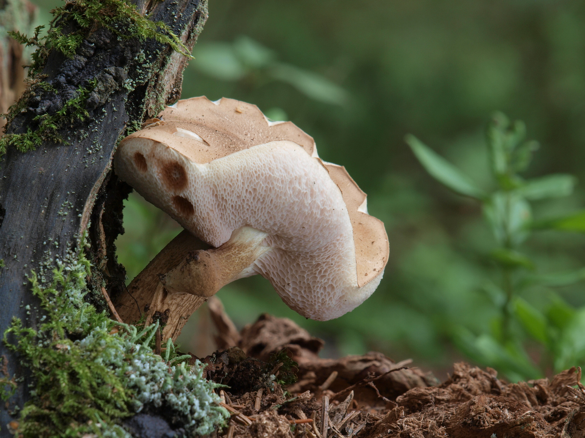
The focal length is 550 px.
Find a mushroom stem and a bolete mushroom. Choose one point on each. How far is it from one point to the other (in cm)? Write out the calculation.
Mushroom stem: at (217, 265), depth ~ 18.1 cm
Bolete mushroom: at (254, 209), depth ~ 17.7 cm
Difference in the image plane ~ 2.2 cm
Depth difference = 18.1 - 17.7 = 0.4 cm
Distance = sqrt(difference in the image plane**2 + depth difference**2) = sqrt(2.2**2 + 0.4**2) = 2.2 cm
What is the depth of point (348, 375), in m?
0.239
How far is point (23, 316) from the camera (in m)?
0.158
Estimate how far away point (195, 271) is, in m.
0.175
